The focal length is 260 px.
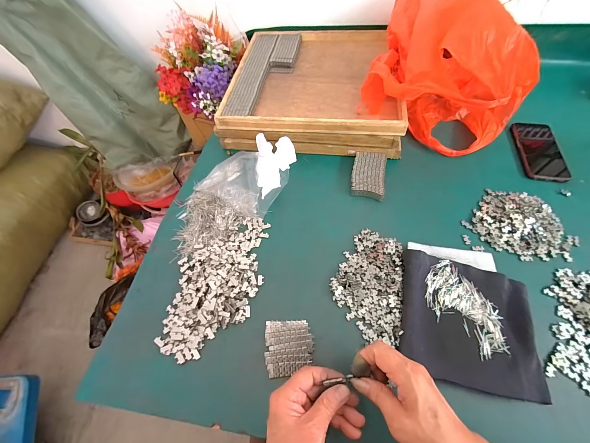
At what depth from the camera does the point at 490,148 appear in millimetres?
563

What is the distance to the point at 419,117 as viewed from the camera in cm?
60.1

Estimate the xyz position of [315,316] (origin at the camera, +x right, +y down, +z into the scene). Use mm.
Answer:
(32, 147, 403)

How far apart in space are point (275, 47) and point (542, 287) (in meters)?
0.769

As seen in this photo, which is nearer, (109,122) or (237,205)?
(237,205)

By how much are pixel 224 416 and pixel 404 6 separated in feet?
2.756

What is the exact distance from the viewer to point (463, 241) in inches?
18.01

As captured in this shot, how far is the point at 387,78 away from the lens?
49.0 cm

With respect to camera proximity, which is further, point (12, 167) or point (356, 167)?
point (12, 167)

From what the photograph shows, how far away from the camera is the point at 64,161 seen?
121.6cm

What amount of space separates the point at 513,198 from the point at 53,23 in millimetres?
1183

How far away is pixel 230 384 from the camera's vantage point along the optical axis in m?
0.358

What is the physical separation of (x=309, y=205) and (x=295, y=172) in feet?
0.282

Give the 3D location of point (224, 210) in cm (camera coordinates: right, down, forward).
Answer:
(-13.5, -2.1, 49.9)

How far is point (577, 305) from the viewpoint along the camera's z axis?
1.255ft

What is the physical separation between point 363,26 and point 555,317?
2.583ft

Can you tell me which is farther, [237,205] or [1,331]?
[1,331]

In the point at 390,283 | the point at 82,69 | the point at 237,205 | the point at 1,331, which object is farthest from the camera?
the point at 1,331

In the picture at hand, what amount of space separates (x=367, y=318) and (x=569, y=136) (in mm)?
692

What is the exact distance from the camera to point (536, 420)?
32.3 cm

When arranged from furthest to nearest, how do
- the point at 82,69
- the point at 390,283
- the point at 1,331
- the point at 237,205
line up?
1. the point at 1,331
2. the point at 82,69
3. the point at 237,205
4. the point at 390,283

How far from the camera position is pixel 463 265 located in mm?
415

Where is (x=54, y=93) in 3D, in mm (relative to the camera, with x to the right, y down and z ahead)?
(-707, -377, 762)
